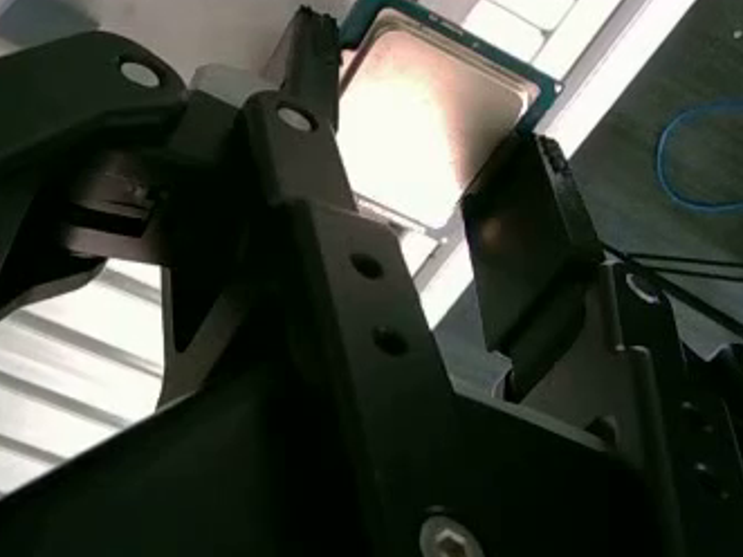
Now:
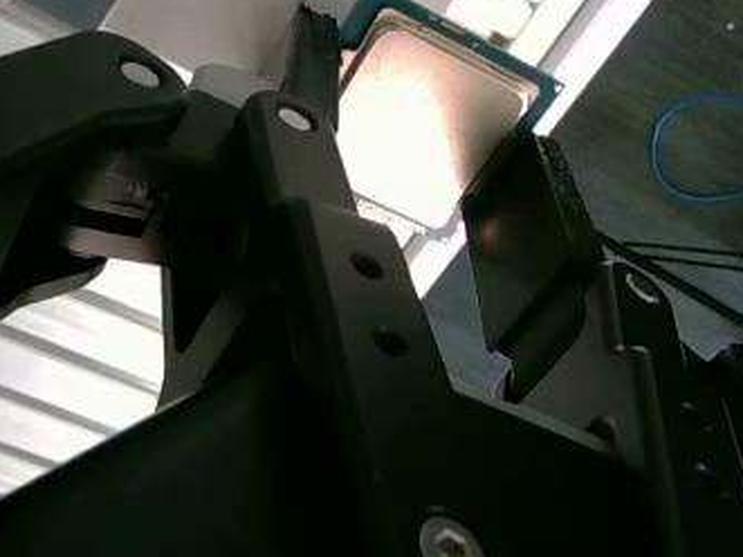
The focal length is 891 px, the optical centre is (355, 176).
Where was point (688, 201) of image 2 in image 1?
[693, 210]
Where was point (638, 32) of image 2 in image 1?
hidden
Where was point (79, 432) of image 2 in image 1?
hidden
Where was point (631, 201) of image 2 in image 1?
[636, 210]
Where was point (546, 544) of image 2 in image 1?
on the gripper
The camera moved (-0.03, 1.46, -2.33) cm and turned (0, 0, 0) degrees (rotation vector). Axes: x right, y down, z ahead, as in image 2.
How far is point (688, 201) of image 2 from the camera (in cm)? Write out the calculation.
Same point in image 1: (693, 210)
Lens distortion: small
Corrected for the turn = (693, 210) rotated by (0, 0, 0) degrees = (693, 210)
Shift in y = 210 - 201 = 9 px, too small to triangulate
Depth ~ 142.3 cm
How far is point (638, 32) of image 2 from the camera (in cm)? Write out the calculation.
Same point in image 1: hidden, so can't triangulate
Depth ~ 126.7 cm
